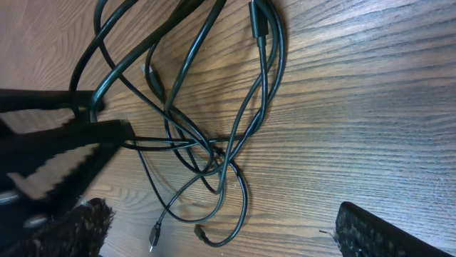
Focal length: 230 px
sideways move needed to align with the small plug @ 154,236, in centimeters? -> 12.8 cm to the left
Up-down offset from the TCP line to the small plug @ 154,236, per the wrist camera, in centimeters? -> 27.2 cm down
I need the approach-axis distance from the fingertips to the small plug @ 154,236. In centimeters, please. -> 21.6 cm
